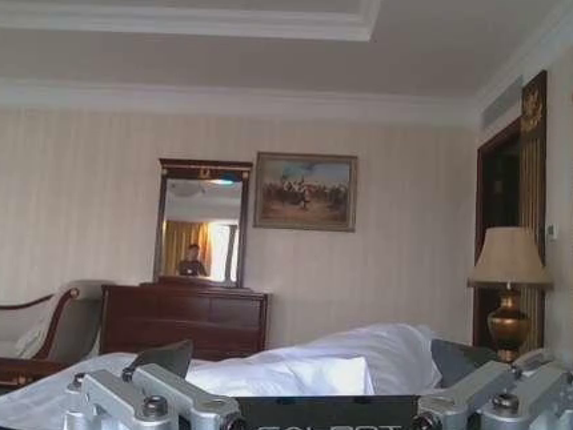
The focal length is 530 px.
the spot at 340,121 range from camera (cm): 409.8
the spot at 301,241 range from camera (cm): 398.8
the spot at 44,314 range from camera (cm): 344.9
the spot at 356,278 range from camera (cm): 393.8
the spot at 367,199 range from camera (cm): 401.5
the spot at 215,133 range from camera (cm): 411.8
